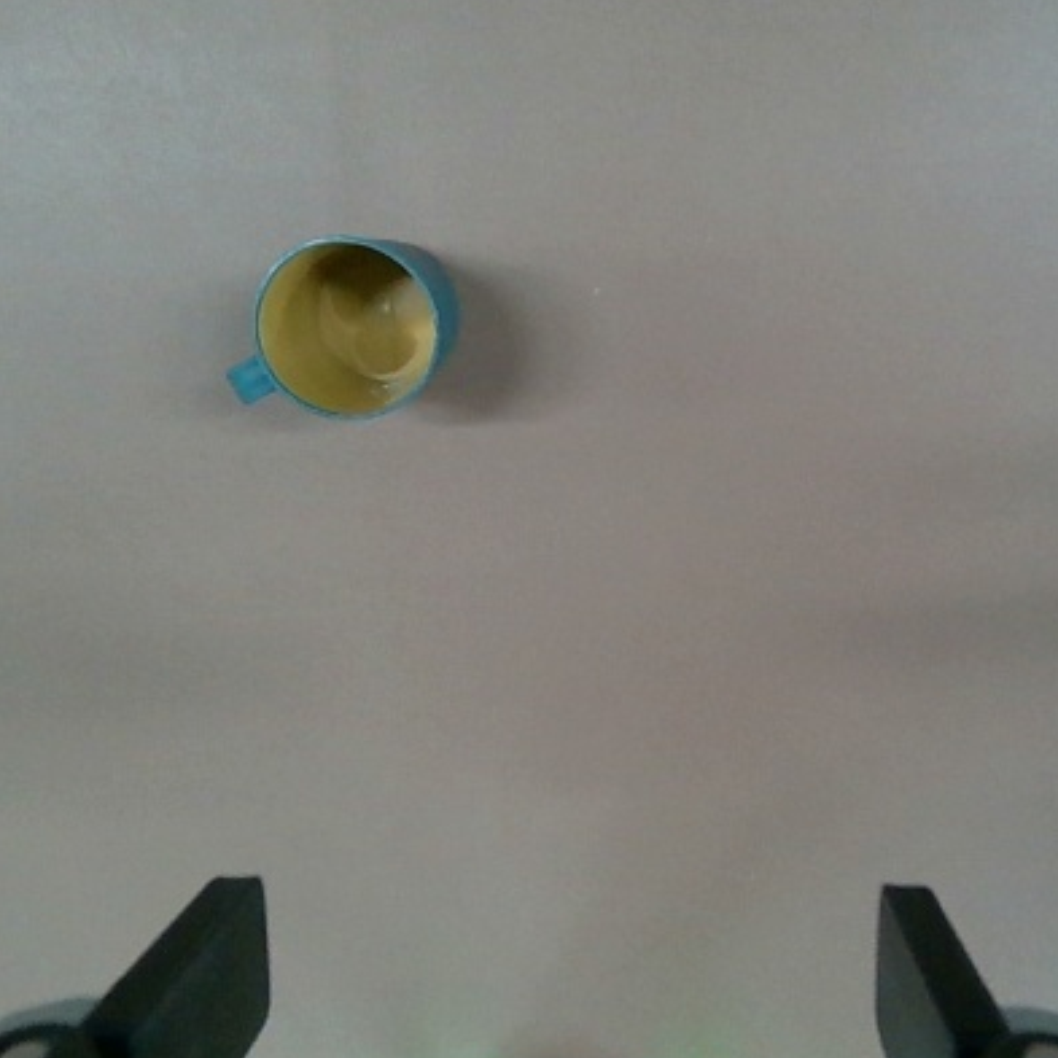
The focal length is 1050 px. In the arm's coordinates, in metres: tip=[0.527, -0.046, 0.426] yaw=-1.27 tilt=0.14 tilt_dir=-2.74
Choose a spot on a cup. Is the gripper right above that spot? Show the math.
Cup: pixel (354, 310)
Spot straight below the gripper: (610, 443)
Error right in the picture ≈ -0.134 m
Error up in the picture ≈ 0.074 m
Picture right, in the arm's axes = (cos(yaw), sin(yaw)) = (cos(-1.27), sin(-1.27)) = (0.296, -0.955)
Picture up, in the arm's axes = (-sin(yaw), cos(yaw)) = (0.955, 0.296)
Move = error right × picture right + error up × picture up = -0.134 × (0.296, -0.955) + 0.074 × (0.955, 0.296) = (0.031, 0.150) m
Target = tip + move = (0.527, -0.046) + (0.031, 0.150) = (0.558, 0.104) m
Distance to move = √(0.031² + 0.150²) = 0.153 m
Lined up (within 0.02 m)? 0.153 ≥ 0.02, so no
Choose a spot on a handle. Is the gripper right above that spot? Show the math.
Handle: pixel (251, 383)
Spot straight below the gripper: (610, 443)
Error right in the picture ≈ -0.173 m
Error up in the picture ≈ 0.042 m
Picture right, in the arm's axes = (cos(yaw), sin(yaw)) = (cos(-1.27), sin(-1.27)) = (0.296, -0.955)
Picture up, in the arm's axes = (-sin(yaw), cos(yaw)) = (0.955, 0.296)
Move = error right × picture right + error up × picture up = -0.173 × (0.296, -0.955) + 0.042 × (0.955, 0.296) = (-0.011, 0.178) m
Target = tip + move = (0.527, -0.046) + (-0.011, 0.178) = (0.516, 0.132) m
Distance to move = √((-0.011)² + 0.178²) = 0.178 m
Lined up (within 0.02 m)? 0.178 ≥ 0.02, so no
